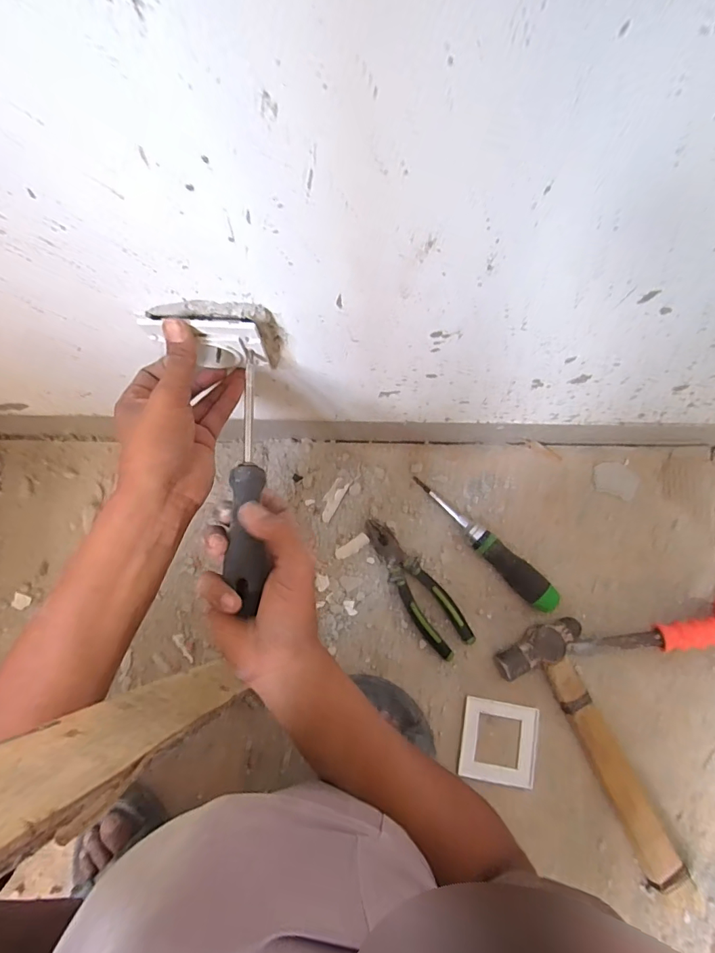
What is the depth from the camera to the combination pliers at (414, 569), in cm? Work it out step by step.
Edge pixels: (375, 518), (464, 643)
True size parallel to the image plane ≈ 19.3 cm
Apparent size = √((464 - 375)² + (643 - 518)²) = 153 px
Focal length ≈ 460 px
Depth = focal length · true size / apparent size = 460 · 19.3 / 153 = 58.0 cm
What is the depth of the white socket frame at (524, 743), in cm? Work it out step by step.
Edge pixels: (504, 702), (494, 784)
True size parallel to the image plane ≈ 9.8 cm
Apparent size = √((504 - 494)² + (784 - 702)²) = 83 px
Depth = focal length · true size / apparent size = 460 · 9.8 / 83 = 54.3 cm
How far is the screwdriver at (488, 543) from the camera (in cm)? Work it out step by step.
Edge pixels: (417, 477), (552, 612)
True size parallel to the image plane ≈ 24.2 cm
Apparent size = √((552 - 417)² + (612 - 477)²) = 191 px
Depth = focal length · true size / apparent size = 460 · 24.2 / 191 = 58.3 cm
